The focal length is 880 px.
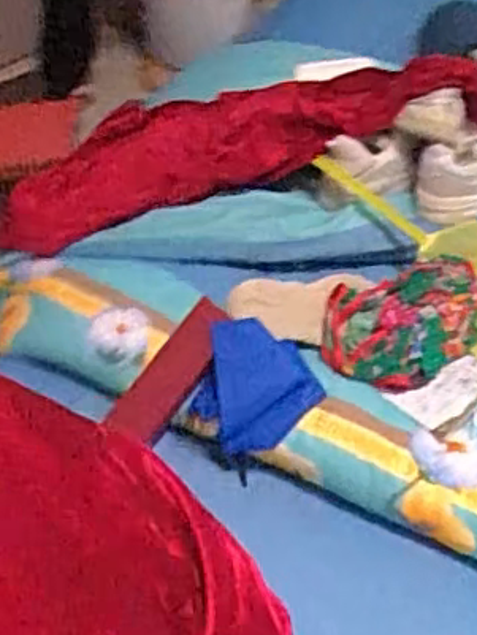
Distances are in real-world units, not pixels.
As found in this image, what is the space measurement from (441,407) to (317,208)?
311mm

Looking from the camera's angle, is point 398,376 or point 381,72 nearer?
point 398,376

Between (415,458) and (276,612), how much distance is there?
1.687 ft

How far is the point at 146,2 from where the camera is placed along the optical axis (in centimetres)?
232.6

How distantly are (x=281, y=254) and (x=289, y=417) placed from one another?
242 mm

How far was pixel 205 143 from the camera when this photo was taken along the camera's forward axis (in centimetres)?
119.4

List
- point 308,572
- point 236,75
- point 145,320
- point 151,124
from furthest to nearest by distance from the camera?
point 236,75 > point 151,124 > point 145,320 > point 308,572

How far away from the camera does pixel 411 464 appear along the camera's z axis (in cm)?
89.9

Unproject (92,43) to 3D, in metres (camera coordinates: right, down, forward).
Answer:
(-0.413, -0.775, 2.462)

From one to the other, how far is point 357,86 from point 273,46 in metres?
0.33

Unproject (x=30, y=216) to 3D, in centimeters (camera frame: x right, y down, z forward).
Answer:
(-30.0, -14.7, 128.2)

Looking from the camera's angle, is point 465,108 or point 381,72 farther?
point 381,72

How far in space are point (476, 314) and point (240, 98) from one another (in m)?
0.52

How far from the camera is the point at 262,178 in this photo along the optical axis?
1.15m

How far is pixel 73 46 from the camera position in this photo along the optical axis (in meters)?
2.55

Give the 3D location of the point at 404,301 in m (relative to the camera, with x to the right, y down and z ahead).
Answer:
(0.186, -0.018, 0.981)

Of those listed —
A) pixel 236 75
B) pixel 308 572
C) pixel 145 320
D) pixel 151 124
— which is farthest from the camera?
pixel 236 75

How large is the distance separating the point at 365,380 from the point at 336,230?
20.8cm

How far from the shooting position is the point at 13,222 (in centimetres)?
128.0

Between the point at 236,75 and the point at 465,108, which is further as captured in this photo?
the point at 236,75

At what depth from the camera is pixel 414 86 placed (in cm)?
112.2

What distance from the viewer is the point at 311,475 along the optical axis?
0.94 metres

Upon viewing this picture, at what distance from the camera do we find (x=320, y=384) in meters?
0.99
